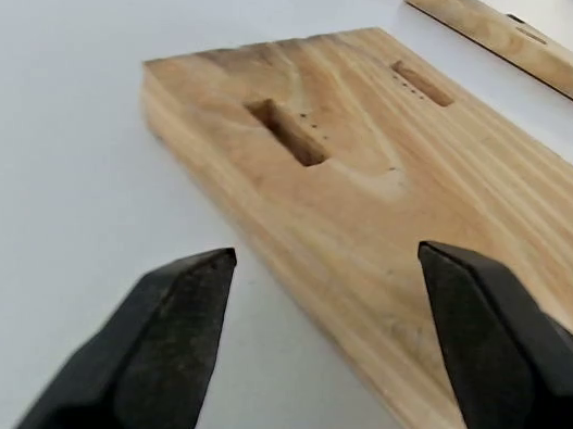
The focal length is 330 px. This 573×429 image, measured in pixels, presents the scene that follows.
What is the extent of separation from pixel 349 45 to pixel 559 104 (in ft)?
0.750

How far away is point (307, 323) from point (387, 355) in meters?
0.034

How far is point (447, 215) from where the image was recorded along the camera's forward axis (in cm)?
12.5

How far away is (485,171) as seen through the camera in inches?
5.95

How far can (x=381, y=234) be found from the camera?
0.367 ft

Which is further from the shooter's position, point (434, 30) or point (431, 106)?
point (434, 30)

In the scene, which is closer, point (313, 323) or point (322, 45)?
point (313, 323)

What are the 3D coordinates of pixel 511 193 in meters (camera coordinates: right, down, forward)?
(0.102, -0.009, 0.145)

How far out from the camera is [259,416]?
0.094m

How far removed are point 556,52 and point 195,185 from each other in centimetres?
33.3

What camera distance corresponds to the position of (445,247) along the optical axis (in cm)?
8.2

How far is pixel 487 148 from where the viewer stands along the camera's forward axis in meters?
0.164

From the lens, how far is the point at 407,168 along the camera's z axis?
0.138 m

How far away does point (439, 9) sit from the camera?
0.328m

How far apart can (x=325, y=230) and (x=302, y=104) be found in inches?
2.70

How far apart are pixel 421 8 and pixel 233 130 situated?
0.313 meters

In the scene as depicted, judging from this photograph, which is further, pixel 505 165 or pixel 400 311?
pixel 505 165

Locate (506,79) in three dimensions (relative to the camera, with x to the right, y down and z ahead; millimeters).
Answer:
(200, -122, 300)

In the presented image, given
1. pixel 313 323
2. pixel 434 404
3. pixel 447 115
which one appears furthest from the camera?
pixel 447 115

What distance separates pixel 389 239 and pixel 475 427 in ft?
0.199

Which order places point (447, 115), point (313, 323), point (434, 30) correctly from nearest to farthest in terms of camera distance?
point (313, 323)
point (447, 115)
point (434, 30)

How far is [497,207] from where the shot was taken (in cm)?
13.6

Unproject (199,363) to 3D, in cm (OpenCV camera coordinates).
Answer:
(-2.0, 3.4, 7.4)
